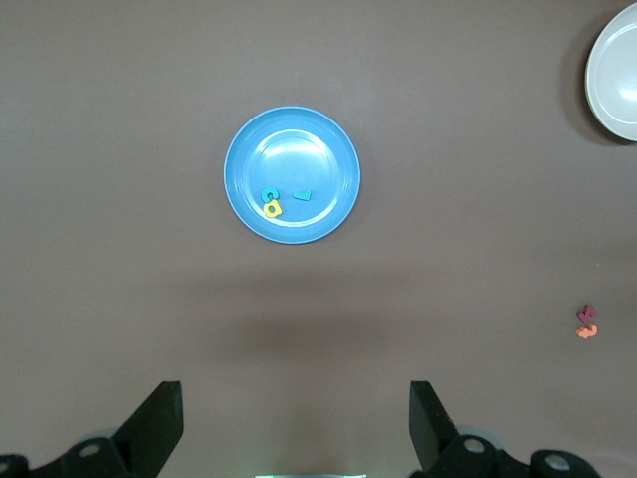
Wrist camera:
the blue plate at (300,148) width: 19.9 centimeters
camera-to-blue plate at (300,148) distance: 57.4 centimeters
Euclidean the blue plate at (300,148)–the beige plate at (617,70): 48.0 centimeters
the beige plate at (617,70) distance from lens: 56.2 centimeters
